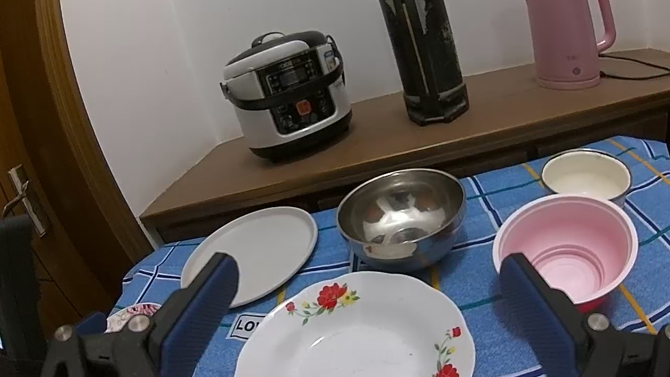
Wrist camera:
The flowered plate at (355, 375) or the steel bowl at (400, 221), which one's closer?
the flowered plate
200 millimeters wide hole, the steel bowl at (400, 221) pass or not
yep
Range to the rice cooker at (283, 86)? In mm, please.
477 millimeters
